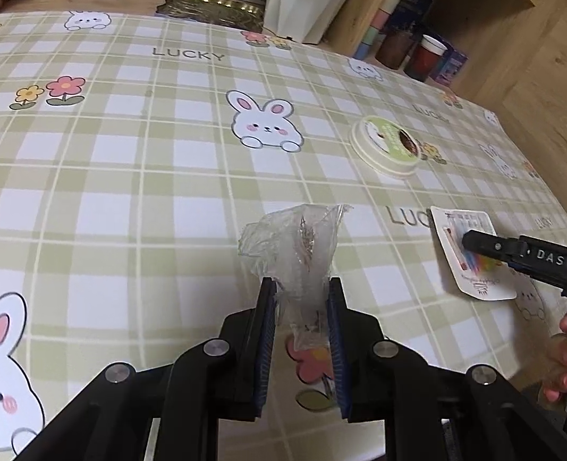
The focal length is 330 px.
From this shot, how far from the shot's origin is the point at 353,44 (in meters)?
0.553

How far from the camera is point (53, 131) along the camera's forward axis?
0.683 ft

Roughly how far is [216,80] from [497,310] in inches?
14.96

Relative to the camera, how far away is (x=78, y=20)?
322 mm

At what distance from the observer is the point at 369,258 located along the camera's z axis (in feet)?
0.808

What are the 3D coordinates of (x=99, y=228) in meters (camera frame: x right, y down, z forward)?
(-0.116, 0.001, 0.183)

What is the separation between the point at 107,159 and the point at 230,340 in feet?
0.632

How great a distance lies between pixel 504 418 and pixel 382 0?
68.8cm

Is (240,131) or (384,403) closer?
(384,403)

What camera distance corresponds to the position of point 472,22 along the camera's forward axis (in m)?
0.670

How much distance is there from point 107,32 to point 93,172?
263 mm

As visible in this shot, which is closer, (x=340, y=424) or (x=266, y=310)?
(x=266, y=310)

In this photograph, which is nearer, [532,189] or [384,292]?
[384,292]

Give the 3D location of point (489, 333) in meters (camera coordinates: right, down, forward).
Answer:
(0.182, 0.096, 0.240)

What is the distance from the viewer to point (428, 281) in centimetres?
25.4

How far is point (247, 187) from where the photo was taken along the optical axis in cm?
24.8

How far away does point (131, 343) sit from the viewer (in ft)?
0.498
